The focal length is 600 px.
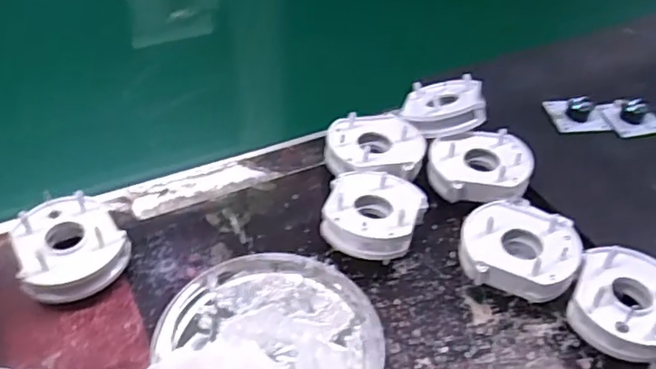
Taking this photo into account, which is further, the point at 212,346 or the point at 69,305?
the point at 69,305

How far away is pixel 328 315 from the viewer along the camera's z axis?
373mm

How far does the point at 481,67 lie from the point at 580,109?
0.101 m

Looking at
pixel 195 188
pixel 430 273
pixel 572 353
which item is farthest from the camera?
pixel 195 188

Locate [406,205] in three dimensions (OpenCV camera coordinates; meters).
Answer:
(0.052, 0.014, 0.400)

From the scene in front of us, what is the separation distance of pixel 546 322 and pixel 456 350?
63 millimetres

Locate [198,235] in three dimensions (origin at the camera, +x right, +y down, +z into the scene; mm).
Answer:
(-90, 35, 416)

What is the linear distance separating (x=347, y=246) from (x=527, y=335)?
123mm

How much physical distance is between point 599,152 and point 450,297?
0.201m

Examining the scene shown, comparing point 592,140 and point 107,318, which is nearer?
point 107,318

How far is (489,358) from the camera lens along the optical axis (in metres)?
0.357

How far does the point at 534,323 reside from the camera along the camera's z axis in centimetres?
37.6

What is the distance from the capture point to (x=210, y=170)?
467 millimetres

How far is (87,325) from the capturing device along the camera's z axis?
36.1 cm

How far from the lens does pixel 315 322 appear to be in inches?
14.51

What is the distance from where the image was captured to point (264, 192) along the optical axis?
448mm

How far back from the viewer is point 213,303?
1.230 feet

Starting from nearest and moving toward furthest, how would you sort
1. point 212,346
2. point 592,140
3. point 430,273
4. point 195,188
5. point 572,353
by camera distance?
point 212,346, point 572,353, point 430,273, point 195,188, point 592,140

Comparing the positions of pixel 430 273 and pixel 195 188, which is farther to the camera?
pixel 195 188

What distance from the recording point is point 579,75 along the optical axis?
1.816 ft

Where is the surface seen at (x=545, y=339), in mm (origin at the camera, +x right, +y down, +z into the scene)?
(133, 95, 368)

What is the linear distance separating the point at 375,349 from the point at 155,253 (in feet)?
0.525

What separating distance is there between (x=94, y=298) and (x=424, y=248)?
218mm
